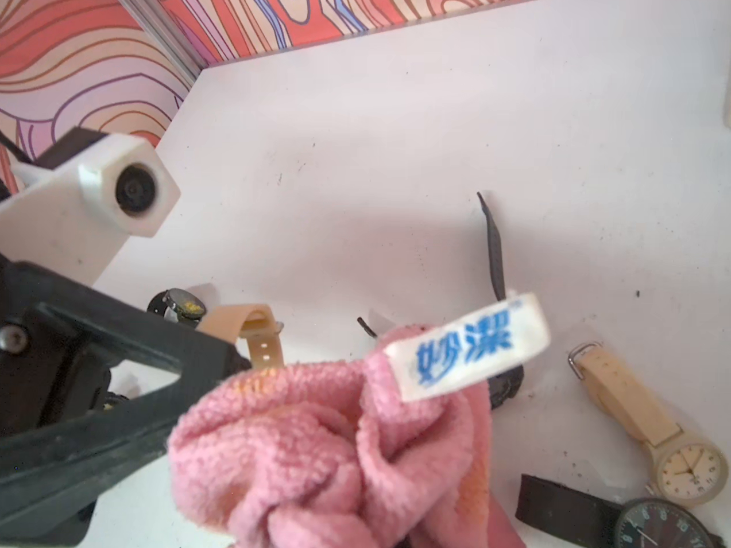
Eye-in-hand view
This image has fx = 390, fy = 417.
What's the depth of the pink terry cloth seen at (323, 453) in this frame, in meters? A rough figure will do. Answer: The depth is 0.07 m.
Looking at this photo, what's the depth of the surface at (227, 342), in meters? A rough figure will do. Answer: The depth is 0.11 m.
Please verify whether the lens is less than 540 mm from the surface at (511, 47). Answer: yes
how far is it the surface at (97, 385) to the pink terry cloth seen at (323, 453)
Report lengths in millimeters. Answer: Close to 104 mm.
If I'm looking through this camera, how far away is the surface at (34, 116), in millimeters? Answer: It's 531 mm away.
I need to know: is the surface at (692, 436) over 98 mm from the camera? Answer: yes
